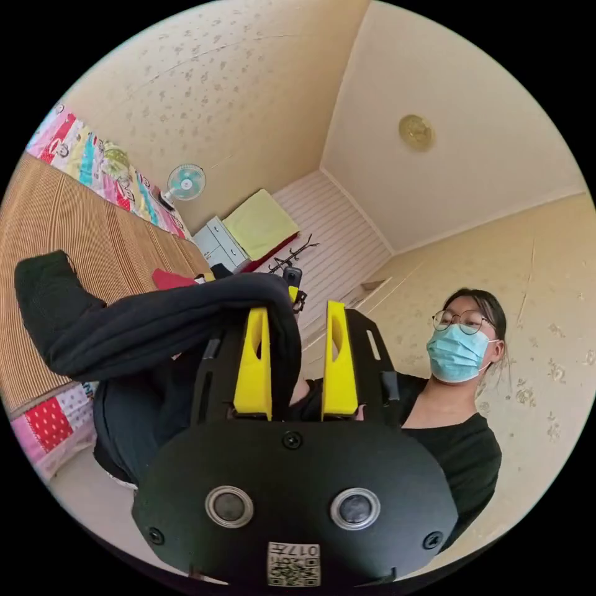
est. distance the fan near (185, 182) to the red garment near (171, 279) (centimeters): 134
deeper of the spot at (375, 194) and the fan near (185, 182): spot at (375, 194)
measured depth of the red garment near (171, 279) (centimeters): 71
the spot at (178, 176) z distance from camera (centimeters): 118
